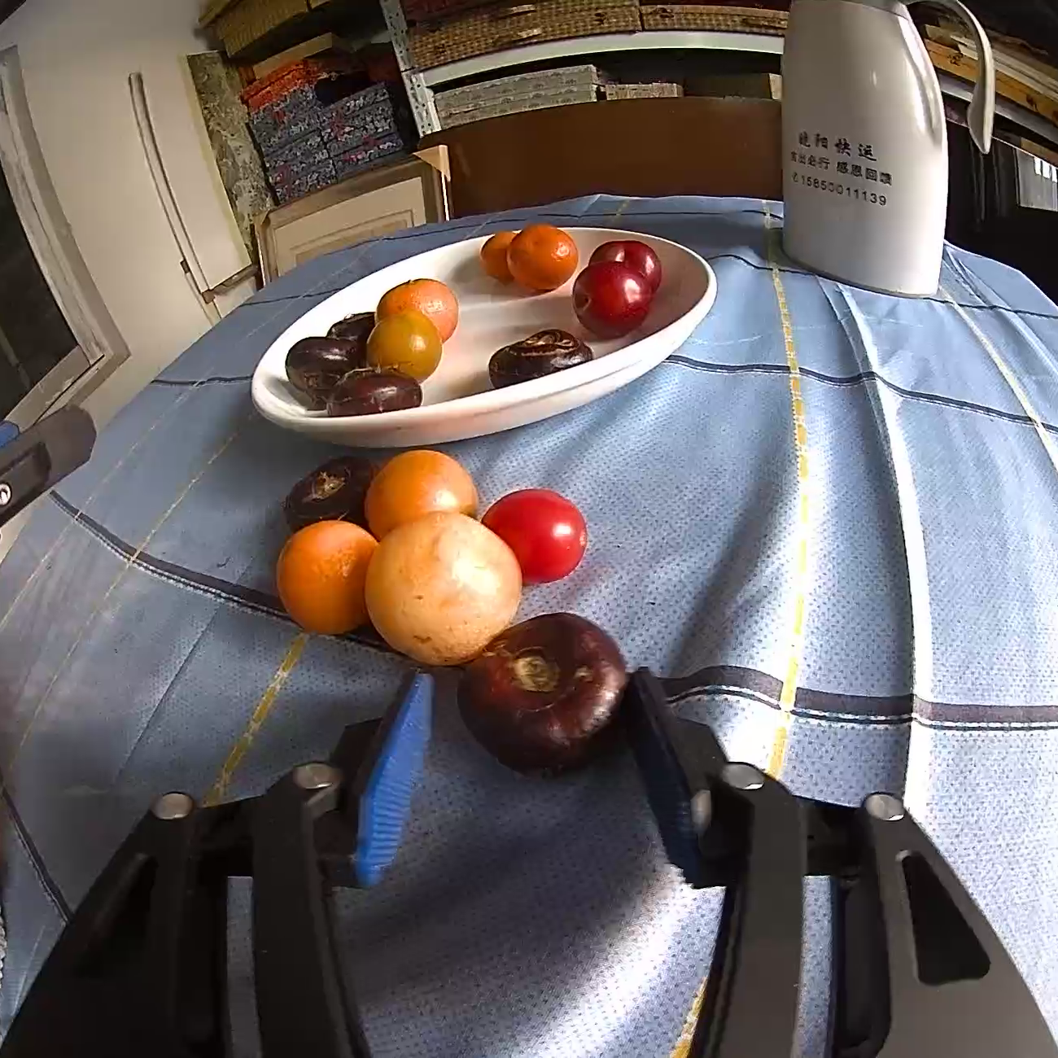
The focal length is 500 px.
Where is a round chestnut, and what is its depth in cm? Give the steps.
Location: (543, 692)
Endpoints: (489, 751), (607, 634)
Apparent span = sqrt((607 - 489)^2 + (751 - 634)^2) = 166 px
Physical span ≈ 4.0 cm
Depth = focal length * physical span / apparent span = 500 * 4.0 / 166 = 12.0 cm
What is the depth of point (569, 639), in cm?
12.1
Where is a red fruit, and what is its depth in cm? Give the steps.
Location: (538, 523)
Endpoints: (514, 492), (570, 572)
Apparent span = sqrt((570 - 514)^2 + (572 - 492)^2) = 98 px
Physical span ≈ 2.9 cm
Depth = focal length * physical span / apparent span = 500 * 2.9 / 98 = 14.8 cm
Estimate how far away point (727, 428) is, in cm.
18.7
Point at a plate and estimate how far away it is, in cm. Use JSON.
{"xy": [461, 405], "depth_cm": 16.1}
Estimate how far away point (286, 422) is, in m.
0.186
